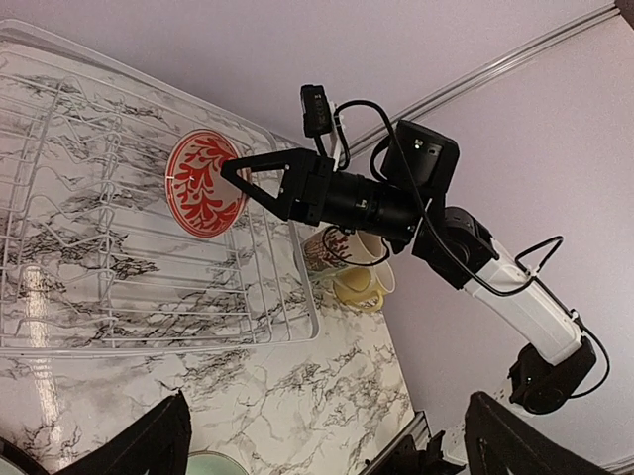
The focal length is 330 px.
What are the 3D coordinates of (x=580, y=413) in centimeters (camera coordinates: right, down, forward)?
(57.7, 38.1, 53.1)

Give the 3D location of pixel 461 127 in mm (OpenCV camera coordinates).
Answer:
(344, -292, 753)

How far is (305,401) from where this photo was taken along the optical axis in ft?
1.54

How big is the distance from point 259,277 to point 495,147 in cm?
61.4

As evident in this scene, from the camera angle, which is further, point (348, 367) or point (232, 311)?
point (348, 367)

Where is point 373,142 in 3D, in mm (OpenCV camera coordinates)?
(138, -275, 876)

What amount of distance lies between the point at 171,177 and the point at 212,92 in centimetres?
34.2

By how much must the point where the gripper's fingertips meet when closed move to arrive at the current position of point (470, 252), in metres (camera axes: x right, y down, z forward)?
(0.144, -0.044, 0.217)

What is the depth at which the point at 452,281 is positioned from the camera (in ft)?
1.06

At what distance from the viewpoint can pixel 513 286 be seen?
0.32m

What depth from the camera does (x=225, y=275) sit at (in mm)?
453

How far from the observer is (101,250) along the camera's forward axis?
31.5 centimetres

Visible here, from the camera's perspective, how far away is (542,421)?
58.0 centimetres

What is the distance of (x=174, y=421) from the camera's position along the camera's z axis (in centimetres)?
8.3

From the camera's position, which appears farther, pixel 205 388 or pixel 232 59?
pixel 232 59

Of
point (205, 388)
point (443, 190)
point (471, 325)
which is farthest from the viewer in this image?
point (471, 325)

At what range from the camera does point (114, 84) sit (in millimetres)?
401

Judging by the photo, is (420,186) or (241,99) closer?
(420,186)

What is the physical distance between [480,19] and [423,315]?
68.7cm

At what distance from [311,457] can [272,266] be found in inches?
12.20

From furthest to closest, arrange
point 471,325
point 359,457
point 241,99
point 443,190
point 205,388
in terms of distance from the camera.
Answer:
1. point 471,325
2. point 241,99
3. point 359,457
4. point 205,388
5. point 443,190

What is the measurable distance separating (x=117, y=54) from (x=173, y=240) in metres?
0.32

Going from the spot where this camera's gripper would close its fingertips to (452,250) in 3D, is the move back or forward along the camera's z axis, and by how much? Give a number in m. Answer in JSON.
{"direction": "forward", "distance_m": 0.214}

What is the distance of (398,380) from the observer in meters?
0.72

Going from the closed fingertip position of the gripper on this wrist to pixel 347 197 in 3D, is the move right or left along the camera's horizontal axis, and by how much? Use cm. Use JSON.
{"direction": "right", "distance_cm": 2.2}

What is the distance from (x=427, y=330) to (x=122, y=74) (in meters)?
0.81

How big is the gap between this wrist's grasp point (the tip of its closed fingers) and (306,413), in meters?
0.42
